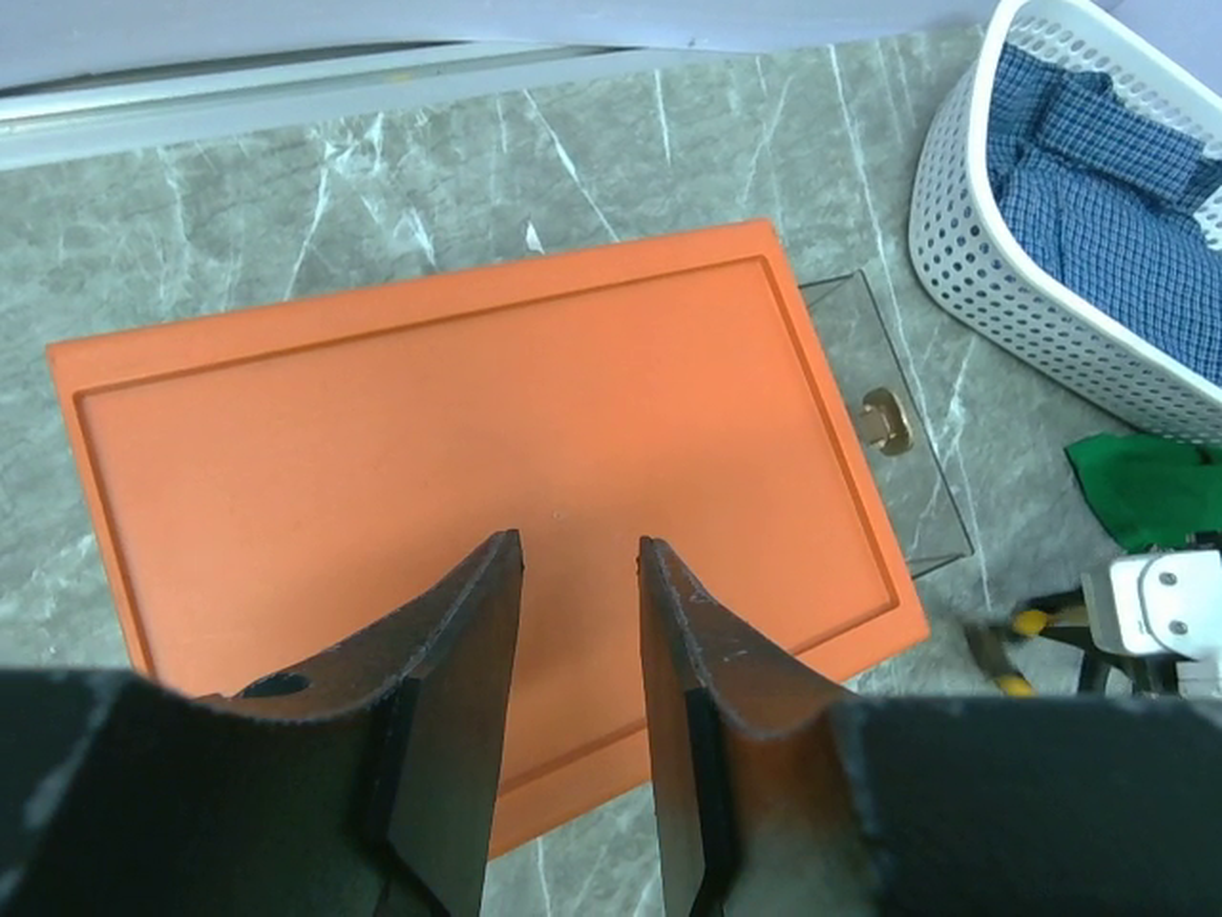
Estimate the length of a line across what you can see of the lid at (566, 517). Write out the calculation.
Actual size ≈ 22.8 cm
Edge pixels: (127, 639), (854, 439)
Size in pixels = √((854 - 127)² + (639 - 439)²) = 754 px
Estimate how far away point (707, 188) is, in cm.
45.8
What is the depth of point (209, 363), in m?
0.20
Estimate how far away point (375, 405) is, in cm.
21.3
